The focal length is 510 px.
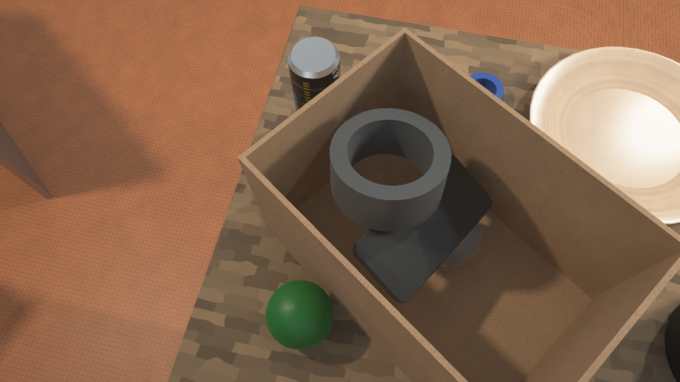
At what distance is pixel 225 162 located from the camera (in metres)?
1.32

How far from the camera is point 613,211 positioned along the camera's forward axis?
0.42 meters

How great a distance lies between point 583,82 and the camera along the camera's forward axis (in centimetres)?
64.0

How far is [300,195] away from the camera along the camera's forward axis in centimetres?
56.0

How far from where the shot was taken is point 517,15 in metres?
1.51

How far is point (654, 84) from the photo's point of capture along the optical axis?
63.6 centimetres

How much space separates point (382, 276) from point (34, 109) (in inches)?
52.43

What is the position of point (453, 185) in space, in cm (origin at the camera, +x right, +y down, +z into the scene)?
(11.1, -0.6, 49.6)

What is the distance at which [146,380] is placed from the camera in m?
1.10

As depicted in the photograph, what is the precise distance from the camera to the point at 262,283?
0.55 meters

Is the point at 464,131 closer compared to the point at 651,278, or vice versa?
the point at 651,278

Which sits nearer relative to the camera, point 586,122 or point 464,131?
point 464,131

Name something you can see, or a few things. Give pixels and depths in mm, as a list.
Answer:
- phone (426, 240): 474 mm
- ball (299, 314): 468 mm
- plate (618, 120): 621 mm

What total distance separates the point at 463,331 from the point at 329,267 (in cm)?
18.0

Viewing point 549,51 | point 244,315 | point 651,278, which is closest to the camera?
point 651,278

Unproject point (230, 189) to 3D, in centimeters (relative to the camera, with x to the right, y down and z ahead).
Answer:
(-27.8, -0.3, 128.8)

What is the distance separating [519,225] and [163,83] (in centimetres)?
117.4

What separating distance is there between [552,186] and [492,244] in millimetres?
123
